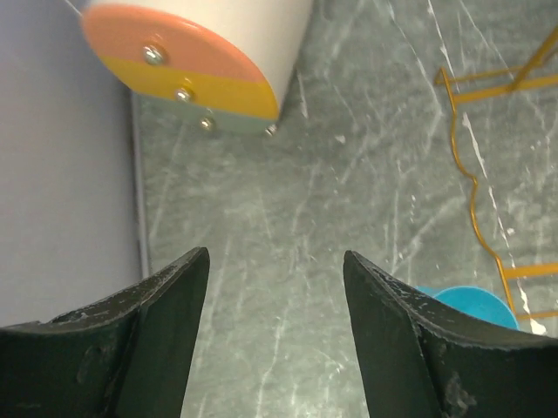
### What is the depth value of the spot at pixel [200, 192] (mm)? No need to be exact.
approximately 537 millimetres

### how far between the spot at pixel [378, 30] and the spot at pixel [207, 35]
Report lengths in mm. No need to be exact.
approximately 344 millimetres

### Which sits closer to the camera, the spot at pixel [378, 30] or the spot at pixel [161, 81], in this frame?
the spot at pixel [161, 81]

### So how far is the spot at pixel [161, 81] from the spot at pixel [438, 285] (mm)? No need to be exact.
approximately 440 millimetres

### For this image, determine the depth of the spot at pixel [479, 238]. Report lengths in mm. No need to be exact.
approximately 450 millimetres

